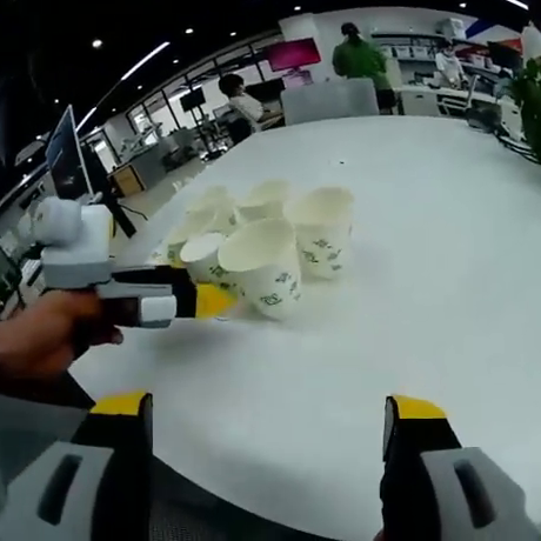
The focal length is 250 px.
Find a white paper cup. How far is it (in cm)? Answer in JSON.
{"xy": [259, 253], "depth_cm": 22.5}
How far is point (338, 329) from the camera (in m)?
0.223
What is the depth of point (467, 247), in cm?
23.1
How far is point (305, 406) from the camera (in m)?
0.181
